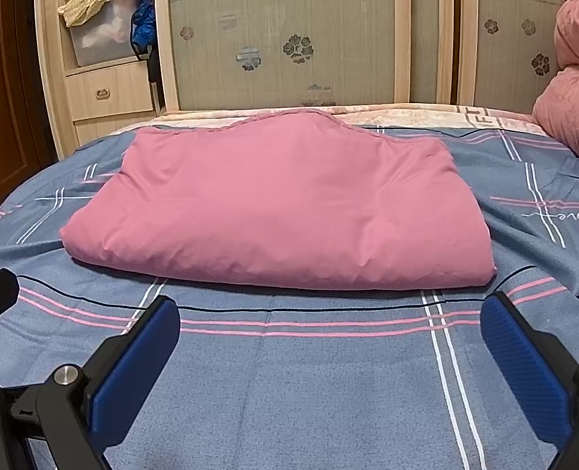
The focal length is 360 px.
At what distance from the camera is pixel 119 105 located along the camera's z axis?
1245mm

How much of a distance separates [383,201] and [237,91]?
866mm

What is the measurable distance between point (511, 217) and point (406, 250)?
0.214 m

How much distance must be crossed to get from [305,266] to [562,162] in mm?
641

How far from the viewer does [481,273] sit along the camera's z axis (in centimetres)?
35.2

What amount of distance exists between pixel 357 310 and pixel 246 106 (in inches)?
37.41

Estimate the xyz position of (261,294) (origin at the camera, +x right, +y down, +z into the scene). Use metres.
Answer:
(-0.031, 0.066, 0.396)

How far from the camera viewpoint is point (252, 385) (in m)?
0.297

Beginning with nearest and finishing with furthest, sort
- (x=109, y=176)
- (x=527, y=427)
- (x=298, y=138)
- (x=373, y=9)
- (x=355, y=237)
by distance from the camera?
(x=527, y=427) → (x=355, y=237) → (x=298, y=138) → (x=109, y=176) → (x=373, y=9)

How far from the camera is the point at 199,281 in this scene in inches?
16.17

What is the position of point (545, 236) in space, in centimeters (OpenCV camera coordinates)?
(34.7, 1.2, 40.6)

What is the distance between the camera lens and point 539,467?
180mm

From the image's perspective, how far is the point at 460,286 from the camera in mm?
365

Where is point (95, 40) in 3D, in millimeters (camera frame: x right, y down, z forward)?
(-796, -727, 1123)

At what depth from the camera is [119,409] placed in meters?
0.074

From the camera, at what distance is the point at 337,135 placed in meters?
0.518

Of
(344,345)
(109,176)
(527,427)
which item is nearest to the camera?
(527,427)

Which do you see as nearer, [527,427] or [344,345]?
[527,427]

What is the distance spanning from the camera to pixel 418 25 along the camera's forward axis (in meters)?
0.936

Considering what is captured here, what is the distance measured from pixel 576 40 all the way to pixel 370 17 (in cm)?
61.5

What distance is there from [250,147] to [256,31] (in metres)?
0.725

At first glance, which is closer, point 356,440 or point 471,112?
point 356,440

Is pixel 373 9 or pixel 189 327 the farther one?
pixel 373 9
